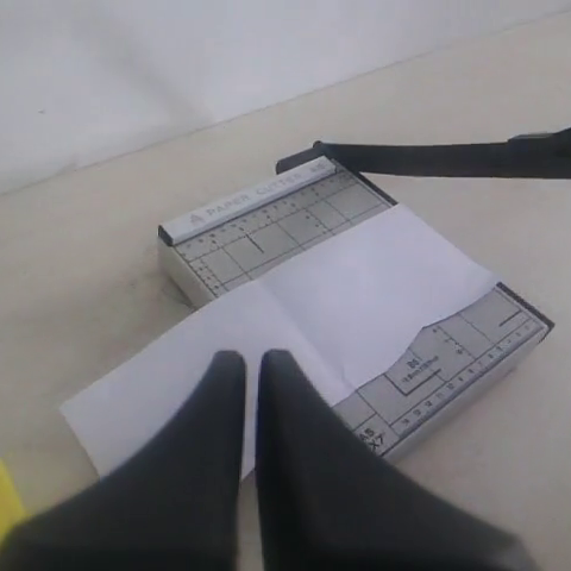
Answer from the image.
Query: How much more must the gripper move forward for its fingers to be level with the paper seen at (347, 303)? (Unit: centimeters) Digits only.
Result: 25.2
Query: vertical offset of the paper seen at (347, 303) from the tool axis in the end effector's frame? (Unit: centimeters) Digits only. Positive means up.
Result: -9.6
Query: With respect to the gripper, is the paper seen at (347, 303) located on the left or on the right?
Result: right
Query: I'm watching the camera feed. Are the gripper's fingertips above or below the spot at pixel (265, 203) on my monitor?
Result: below
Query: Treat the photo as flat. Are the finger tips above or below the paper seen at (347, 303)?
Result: below
